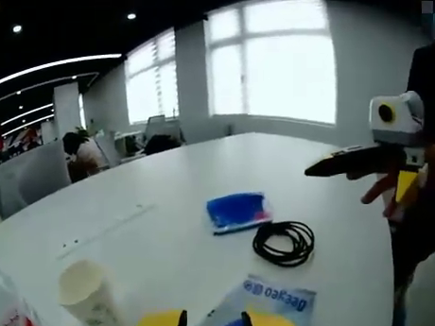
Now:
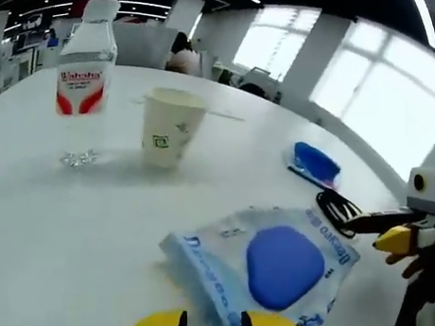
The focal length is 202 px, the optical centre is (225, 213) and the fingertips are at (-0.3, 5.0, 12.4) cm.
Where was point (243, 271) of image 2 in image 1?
out of view
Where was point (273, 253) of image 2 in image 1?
out of view
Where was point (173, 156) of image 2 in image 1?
[110, 322]
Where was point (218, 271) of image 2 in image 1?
out of view
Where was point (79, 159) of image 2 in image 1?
out of view
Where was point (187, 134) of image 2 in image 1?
[106, 306]
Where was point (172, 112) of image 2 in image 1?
[84, 305]
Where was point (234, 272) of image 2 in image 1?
out of view
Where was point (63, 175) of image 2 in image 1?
out of view
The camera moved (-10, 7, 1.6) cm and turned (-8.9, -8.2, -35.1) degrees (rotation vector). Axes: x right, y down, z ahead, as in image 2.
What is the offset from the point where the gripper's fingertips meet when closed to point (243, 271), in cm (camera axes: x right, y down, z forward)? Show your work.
In image 1: out of view, so can't triangulate
Estimated depth ≈ 15.9 cm
Right of the camera ≈ 1.4 cm
Down from the camera ≈ 4.8 cm
Offset = (right, down, depth) - fingertips = (1.4, 4.8, 15.9) - (-0.3, 5.0, 12.4) = (1.7, -0.2, 3.5) cm
Between the fingers? no
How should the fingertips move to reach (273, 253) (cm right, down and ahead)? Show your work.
In image 1: out of view, so can't triangulate
Estimated depth ≈ 18.0 cm
Right of the camera ≈ 4.4 cm
Down from the camera ≈ 3.8 cm
Offset = (right, down, depth) - fingertips = (4.4, 3.8, 18.0) - (-0.3, 5.0, 12.4) = (4.7, -1.2, 5.6) cm
Between the fingers? no
